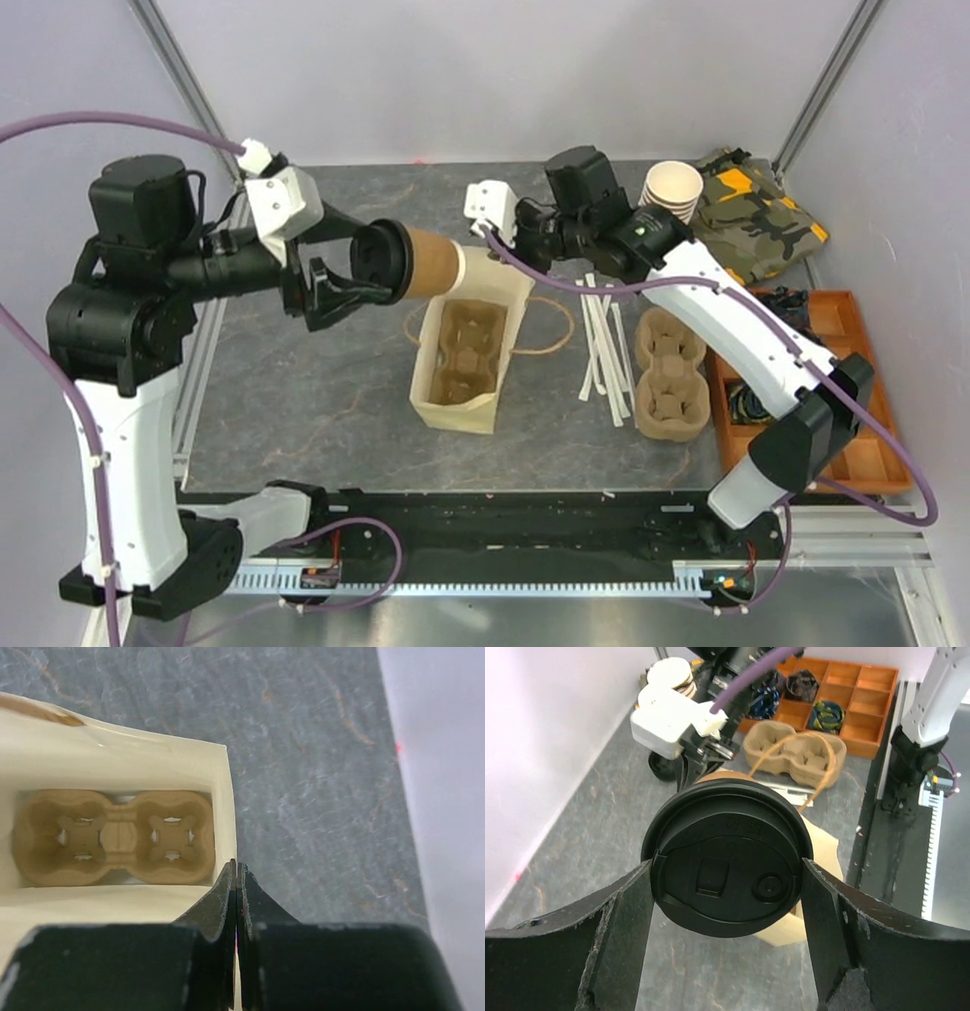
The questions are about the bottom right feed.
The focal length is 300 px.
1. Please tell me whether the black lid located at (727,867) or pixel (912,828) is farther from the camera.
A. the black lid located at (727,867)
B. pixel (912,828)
B
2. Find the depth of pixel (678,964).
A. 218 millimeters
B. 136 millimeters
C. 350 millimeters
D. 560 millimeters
D
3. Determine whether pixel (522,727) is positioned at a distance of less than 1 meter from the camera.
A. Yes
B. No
A
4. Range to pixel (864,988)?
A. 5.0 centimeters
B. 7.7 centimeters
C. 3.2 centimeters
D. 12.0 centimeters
B
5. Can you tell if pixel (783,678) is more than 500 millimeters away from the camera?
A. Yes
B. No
A
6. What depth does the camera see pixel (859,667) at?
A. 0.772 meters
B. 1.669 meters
A
